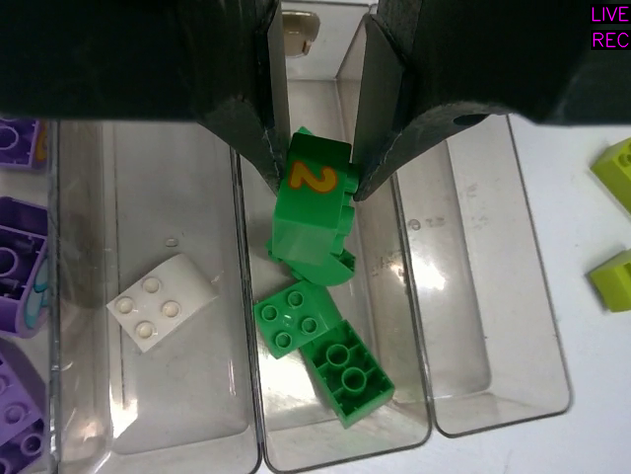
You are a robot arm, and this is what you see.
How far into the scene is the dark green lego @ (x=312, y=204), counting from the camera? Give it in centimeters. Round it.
12
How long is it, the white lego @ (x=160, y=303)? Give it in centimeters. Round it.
5
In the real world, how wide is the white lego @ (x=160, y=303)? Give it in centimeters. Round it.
3
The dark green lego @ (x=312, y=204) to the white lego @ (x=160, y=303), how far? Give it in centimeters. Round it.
12
